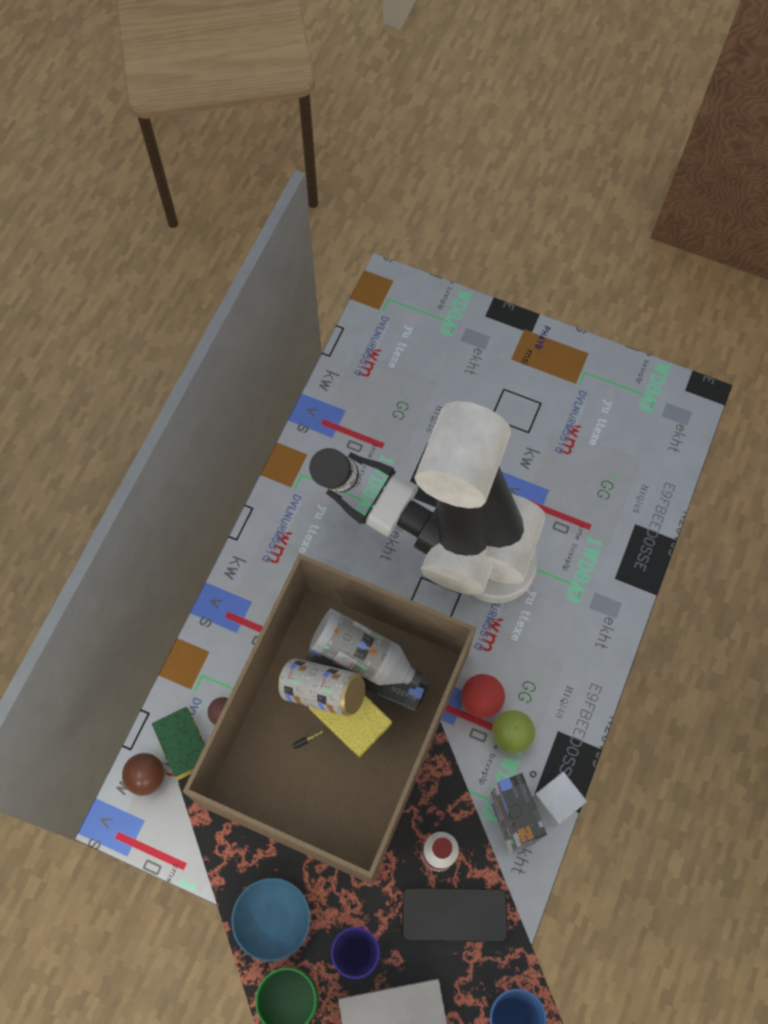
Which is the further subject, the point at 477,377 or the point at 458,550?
the point at 477,377

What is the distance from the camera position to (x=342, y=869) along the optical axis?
68.67 inches

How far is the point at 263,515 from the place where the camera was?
200.6cm

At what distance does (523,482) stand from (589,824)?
2.980ft

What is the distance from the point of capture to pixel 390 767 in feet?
6.06

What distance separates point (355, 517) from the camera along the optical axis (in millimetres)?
1831

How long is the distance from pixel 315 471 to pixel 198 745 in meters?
0.48

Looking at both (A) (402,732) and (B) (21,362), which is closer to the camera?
(A) (402,732)

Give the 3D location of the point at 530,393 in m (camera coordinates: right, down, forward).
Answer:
(0.267, -0.216, 2.095)

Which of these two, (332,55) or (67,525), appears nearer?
(67,525)

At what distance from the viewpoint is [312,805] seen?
1825 millimetres

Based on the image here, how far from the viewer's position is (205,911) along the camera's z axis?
2450 millimetres

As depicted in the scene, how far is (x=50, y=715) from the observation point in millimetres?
1900

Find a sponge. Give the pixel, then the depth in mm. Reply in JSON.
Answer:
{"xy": [179, 741], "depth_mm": 1828}

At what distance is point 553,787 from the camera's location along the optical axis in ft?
5.85

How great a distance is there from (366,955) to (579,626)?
0.63 metres

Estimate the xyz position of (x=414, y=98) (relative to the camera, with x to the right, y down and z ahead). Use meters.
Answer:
(0.086, -1.165, 3.235)

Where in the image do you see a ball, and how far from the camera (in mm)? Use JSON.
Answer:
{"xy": [143, 774], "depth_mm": 1780}

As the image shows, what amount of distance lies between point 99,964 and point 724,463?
1.84m
